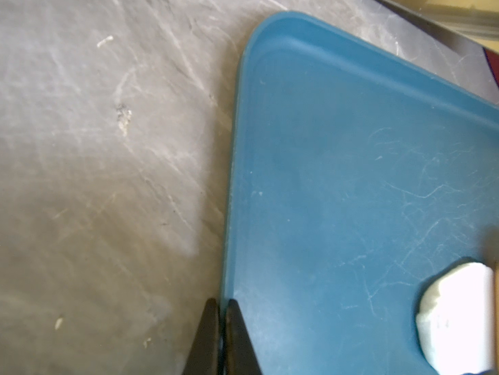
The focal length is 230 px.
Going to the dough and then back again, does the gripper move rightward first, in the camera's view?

Yes

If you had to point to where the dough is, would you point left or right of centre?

Right

